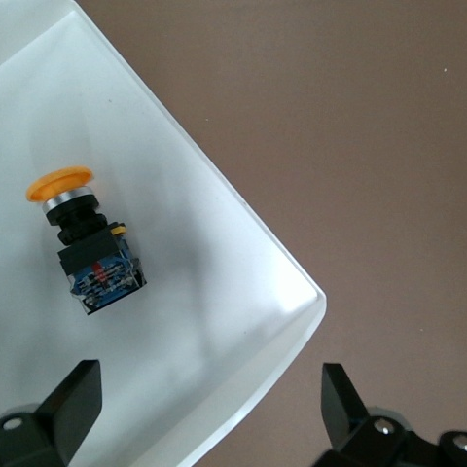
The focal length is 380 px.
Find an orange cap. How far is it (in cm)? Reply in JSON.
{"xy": [67, 179], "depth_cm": 21.3}
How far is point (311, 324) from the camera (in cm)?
22.5
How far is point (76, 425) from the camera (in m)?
0.13
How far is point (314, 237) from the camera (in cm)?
45.0
